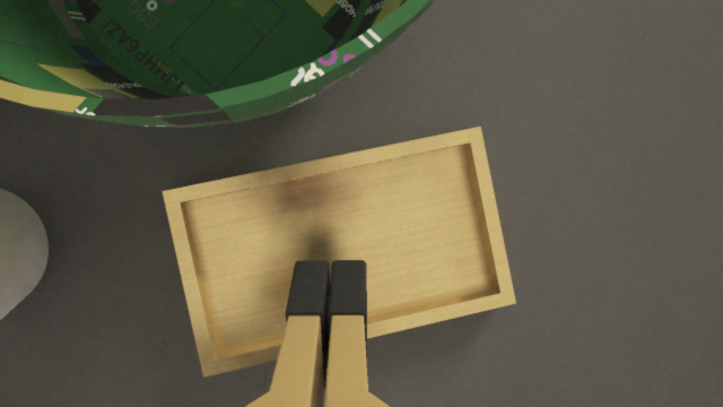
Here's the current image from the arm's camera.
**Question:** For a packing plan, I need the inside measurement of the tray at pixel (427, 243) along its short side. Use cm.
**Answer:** 5.6 centimeters.

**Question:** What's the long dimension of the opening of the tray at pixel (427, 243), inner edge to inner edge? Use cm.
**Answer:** 10.4 centimeters.

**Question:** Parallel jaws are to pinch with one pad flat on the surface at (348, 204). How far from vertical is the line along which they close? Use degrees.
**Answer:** 0°.

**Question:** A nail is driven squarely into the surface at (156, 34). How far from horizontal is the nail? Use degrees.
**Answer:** 90°.

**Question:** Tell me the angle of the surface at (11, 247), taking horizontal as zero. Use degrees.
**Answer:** 81°.

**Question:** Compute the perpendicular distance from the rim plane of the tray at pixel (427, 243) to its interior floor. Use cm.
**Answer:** 0.8 centimeters.

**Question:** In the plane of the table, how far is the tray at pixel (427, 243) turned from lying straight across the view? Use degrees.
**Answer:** 12°.

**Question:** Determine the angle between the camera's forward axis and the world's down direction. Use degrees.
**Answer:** 6°.

